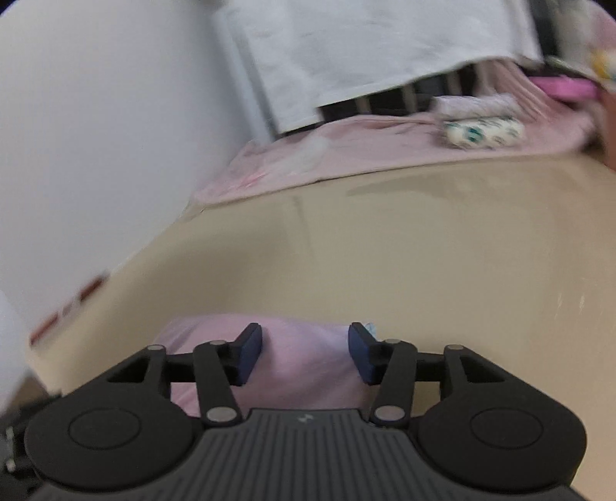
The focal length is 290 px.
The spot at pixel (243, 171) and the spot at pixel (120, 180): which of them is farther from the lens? the spot at pixel (243, 171)
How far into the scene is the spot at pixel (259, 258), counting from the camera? approx. 12.2 inches
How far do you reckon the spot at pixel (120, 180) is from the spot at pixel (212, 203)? approx. 8.2 inches
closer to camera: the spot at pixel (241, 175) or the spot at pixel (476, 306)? the spot at pixel (476, 306)
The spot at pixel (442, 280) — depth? approx. 8.0 inches
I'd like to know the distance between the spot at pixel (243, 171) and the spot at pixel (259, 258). approx. 17.3 inches
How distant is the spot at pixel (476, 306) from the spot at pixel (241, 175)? approx. 23.3 inches
